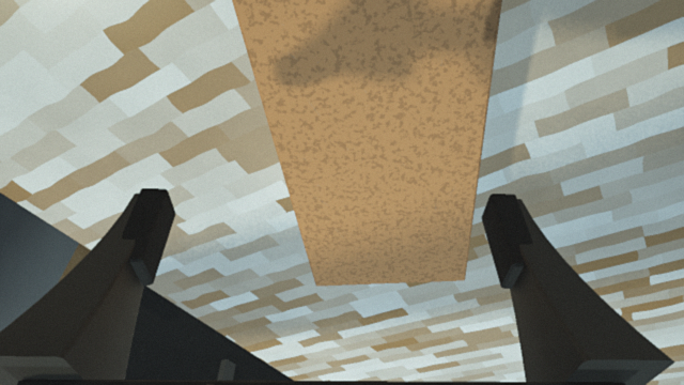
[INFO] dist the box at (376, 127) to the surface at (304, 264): 12.1cm
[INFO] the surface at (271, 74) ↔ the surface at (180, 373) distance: 269.6cm
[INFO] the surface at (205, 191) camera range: 20.6cm
